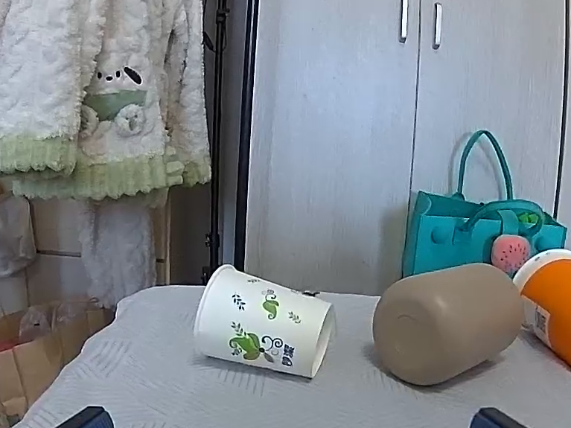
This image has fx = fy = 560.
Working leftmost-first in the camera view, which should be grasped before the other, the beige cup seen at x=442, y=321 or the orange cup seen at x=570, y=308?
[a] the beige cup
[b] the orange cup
a

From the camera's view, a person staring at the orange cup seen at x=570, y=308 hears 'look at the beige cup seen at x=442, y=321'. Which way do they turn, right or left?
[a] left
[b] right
a

